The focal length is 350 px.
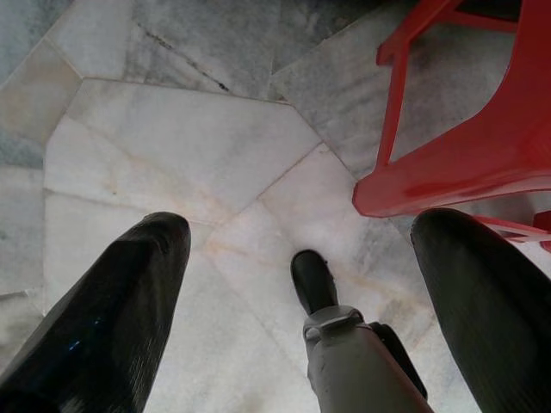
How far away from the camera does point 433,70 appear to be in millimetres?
656

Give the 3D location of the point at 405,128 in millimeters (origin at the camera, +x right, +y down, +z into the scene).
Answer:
(238, -148, 659)

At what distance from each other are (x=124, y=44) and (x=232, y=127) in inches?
10.64

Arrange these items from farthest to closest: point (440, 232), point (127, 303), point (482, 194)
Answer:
point (482, 194)
point (440, 232)
point (127, 303)

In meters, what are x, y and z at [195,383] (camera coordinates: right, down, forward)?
(-0.157, 0.330, 0.660)

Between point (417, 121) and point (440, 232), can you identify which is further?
point (417, 121)

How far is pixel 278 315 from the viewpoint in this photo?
66.0 centimetres

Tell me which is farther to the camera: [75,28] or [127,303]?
[75,28]

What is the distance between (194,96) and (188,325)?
435 mm

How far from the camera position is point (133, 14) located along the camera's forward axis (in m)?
0.683

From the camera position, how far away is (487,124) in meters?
0.302

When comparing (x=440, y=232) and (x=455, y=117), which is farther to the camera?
(x=455, y=117)

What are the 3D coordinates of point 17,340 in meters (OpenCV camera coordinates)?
(-0.501, 0.254, 0.674)

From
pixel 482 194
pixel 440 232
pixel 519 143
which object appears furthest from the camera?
pixel 482 194

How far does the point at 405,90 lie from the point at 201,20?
16.18 inches

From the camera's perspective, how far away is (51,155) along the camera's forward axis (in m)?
0.682

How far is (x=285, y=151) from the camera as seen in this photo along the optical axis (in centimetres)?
66.6

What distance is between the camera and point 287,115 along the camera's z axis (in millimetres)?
667

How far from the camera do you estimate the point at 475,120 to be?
1.051 feet

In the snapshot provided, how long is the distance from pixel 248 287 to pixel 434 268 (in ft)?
1.950

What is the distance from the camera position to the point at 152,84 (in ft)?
2.225

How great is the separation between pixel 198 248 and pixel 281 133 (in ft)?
0.876

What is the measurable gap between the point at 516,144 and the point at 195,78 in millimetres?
568
